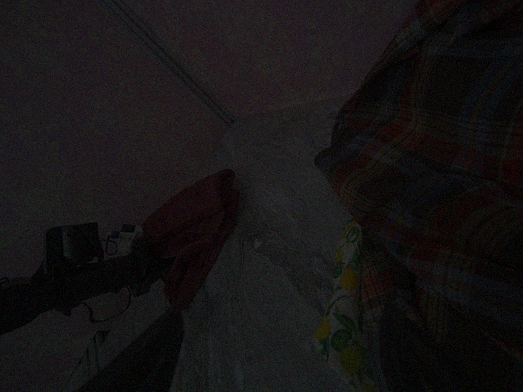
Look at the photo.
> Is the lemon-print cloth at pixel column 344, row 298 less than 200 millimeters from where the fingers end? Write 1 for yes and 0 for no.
1
